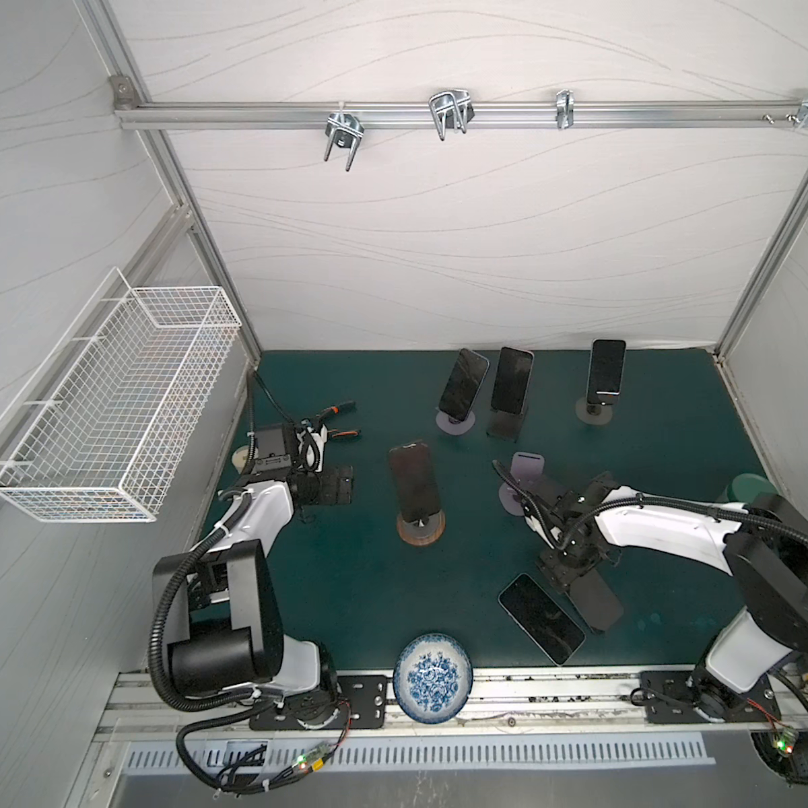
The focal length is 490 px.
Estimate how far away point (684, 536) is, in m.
0.533
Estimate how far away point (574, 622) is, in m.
0.822
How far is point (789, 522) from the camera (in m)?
0.490
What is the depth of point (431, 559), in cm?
91.6
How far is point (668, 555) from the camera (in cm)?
57.7
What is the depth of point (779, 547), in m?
0.525
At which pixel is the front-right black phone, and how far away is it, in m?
(521, 596), 0.849 m
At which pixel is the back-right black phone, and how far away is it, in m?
(605, 372), 1.020 m
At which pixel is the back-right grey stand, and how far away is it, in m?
(591, 413), 1.129 m
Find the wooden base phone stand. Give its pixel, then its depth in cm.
(425, 532), 93.0 cm
